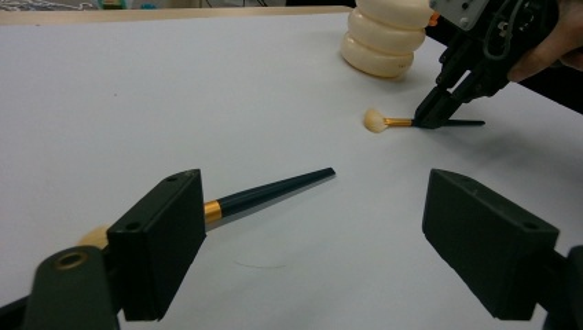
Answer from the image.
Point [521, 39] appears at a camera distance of 9.5 in.
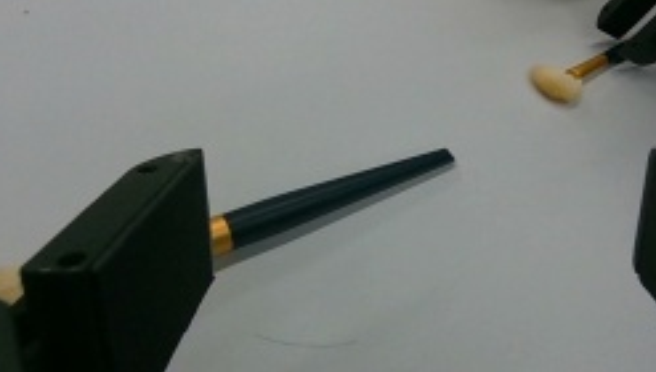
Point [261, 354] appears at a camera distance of 7.2 in.
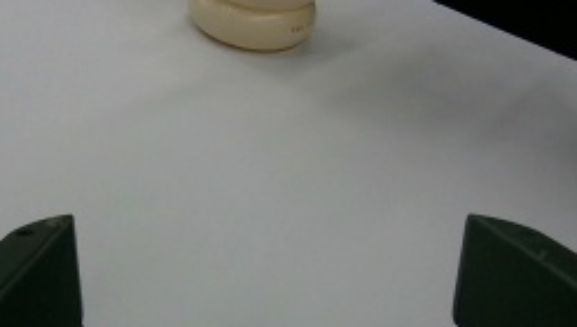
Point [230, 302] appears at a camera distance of 8.7 in.
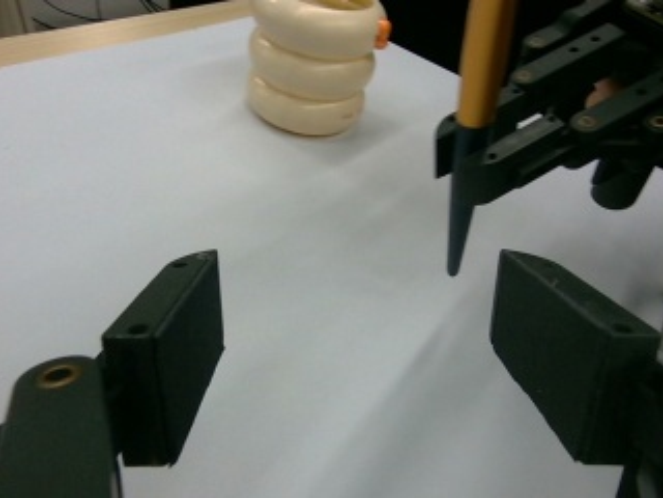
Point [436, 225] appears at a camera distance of 13.1 in.
